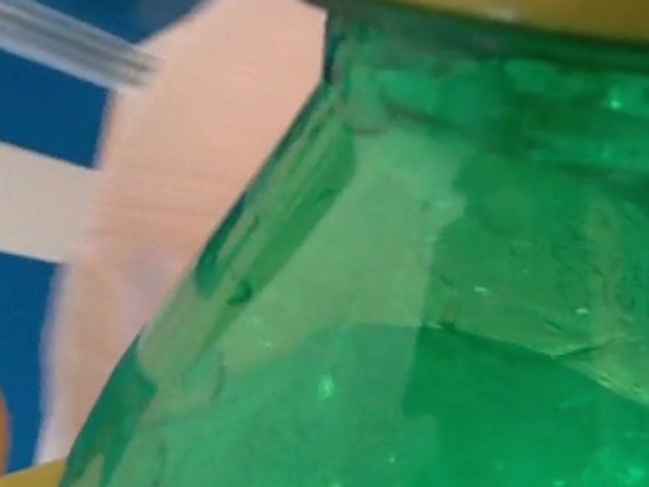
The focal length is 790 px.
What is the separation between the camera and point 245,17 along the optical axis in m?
0.40

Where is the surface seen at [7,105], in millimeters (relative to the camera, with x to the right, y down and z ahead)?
(-324, -144, 843)

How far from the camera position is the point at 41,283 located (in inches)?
33.48

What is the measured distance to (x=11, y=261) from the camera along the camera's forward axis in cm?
83.4

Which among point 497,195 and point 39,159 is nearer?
point 497,195

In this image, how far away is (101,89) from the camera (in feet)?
2.99

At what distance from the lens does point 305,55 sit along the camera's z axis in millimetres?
418

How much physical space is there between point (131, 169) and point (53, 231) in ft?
1.50

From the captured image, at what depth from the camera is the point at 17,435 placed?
0.82 m

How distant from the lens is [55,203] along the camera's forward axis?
2.846 ft

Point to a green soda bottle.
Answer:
[443,373]

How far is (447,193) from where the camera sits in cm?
7.0

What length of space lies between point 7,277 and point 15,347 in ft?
0.23

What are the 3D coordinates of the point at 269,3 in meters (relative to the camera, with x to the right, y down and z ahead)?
(-0.026, -0.118, 0.384)

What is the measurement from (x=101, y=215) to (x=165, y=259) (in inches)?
1.69

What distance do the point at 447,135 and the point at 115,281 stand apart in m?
0.39
